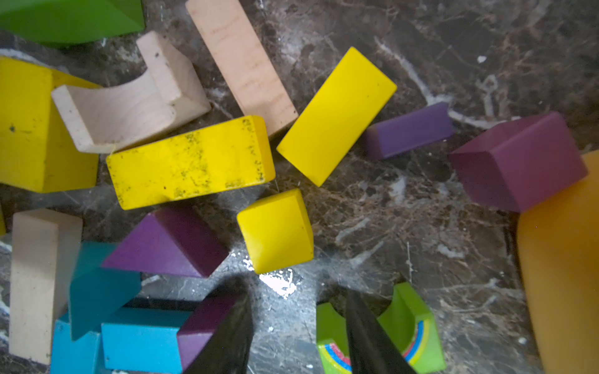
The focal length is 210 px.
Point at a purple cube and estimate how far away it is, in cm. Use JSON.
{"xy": [404, 133], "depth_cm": 9.0}
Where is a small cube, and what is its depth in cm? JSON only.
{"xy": [78, 357], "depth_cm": 13.0}
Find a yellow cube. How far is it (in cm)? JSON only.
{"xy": [275, 226], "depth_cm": 9.8}
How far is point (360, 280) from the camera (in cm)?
12.9
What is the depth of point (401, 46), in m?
0.114
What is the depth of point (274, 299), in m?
0.134
